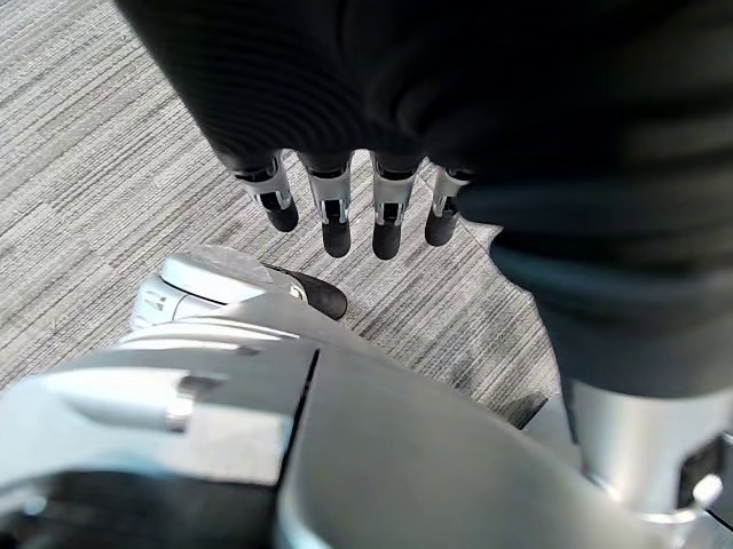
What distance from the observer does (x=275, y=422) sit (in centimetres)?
9.1

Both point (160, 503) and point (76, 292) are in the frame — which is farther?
point (76, 292)

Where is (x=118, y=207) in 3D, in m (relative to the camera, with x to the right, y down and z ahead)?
(-0.356, -0.120, 0.500)

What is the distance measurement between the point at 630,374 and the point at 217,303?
229 mm

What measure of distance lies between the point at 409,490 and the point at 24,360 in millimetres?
611

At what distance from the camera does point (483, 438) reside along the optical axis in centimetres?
10.0

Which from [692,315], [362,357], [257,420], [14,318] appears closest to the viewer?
[692,315]

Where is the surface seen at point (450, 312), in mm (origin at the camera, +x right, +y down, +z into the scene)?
(116, 29, 540)

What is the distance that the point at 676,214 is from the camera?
0.058 m

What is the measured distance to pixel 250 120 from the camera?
0.109 m

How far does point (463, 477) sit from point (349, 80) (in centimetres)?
9.6

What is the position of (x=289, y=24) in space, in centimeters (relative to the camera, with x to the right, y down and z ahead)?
(-1.8, -5.9, 7.8)

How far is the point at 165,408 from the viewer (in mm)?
96

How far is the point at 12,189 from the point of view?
18.99 inches

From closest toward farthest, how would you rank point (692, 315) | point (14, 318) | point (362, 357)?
point (692, 315), point (362, 357), point (14, 318)

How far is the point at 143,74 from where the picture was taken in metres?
0.529

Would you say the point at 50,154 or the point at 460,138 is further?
the point at 50,154

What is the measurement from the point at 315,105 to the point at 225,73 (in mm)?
24

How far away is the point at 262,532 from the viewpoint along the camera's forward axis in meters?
0.072

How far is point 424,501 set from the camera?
0.252ft

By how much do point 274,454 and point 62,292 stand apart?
1.850 ft

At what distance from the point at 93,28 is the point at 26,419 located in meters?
0.699
